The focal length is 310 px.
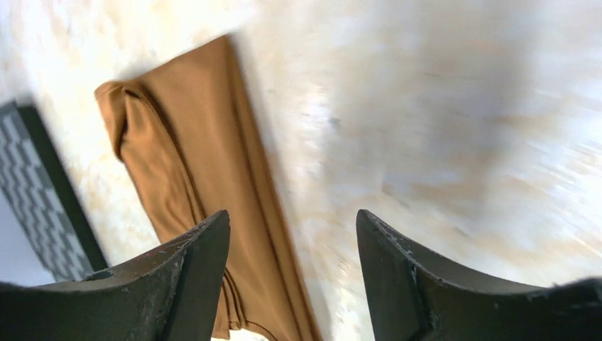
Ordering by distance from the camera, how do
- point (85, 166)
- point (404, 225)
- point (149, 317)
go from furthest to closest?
point (85, 166)
point (404, 225)
point (149, 317)

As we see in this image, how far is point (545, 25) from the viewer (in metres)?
0.107

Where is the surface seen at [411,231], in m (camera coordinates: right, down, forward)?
(0.059, 0.032, 0.164)

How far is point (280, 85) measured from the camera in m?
0.177

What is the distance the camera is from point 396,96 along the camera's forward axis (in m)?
0.143

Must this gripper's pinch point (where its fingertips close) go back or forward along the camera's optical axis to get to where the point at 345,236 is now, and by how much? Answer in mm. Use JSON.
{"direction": "forward", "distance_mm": 41}

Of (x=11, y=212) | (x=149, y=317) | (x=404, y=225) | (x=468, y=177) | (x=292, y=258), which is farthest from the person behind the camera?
(x=11, y=212)

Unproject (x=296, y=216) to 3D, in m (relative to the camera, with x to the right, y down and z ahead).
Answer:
(-0.003, 0.029, 0.207)

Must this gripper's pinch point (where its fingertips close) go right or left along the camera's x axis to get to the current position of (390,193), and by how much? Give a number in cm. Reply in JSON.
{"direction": "right", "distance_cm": 5.1}

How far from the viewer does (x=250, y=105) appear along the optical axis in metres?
0.195

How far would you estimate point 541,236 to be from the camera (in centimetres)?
13.0

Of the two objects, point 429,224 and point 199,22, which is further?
point 199,22

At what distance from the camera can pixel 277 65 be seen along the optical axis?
0.174 metres

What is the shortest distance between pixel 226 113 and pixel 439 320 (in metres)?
0.165

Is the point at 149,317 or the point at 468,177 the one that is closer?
the point at 149,317

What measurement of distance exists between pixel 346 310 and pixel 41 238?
2.029 ft

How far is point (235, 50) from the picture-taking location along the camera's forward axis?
0.186 metres

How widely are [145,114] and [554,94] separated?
0.244 meters

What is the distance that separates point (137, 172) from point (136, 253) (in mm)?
173

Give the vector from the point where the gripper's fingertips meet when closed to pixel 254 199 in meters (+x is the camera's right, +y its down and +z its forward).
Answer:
(-0.029, -0.002, 0.065)

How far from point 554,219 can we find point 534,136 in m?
0.036

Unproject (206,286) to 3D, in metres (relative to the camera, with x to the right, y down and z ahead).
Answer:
(-0.034, 0.040, 0.108)

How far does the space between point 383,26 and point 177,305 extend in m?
0.134

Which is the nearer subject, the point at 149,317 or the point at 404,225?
the point at 149,317

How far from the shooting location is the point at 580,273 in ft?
0.417

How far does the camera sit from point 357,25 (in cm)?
14.2

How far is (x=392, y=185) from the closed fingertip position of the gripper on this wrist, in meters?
0.055
